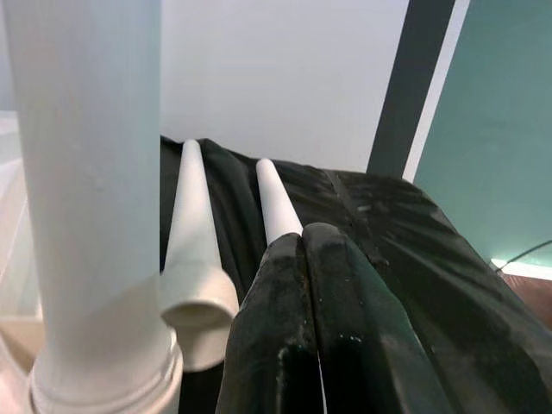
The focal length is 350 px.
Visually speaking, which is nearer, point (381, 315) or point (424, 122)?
point (381, 315)

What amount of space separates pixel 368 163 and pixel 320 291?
629 millimetres

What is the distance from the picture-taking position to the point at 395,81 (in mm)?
613

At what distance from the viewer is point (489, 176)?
0.768 metres

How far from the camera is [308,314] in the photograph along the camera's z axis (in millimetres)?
62

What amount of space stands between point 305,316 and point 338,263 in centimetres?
1.3

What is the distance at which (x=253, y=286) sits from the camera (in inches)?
2.81

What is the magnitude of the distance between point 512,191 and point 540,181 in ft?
0.222

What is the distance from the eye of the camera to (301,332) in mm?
58

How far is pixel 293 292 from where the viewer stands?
65 mm

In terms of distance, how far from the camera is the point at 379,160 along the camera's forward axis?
26.17 inches

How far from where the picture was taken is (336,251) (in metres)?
0.073

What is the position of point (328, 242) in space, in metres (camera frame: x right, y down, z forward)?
(0.011, 0.009, 0.077)

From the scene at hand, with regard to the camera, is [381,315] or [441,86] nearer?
[381,315]

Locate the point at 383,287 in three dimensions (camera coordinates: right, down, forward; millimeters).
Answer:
(21, 16, 68)

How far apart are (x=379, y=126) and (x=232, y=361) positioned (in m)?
0.641

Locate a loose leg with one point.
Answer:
(191, 260)
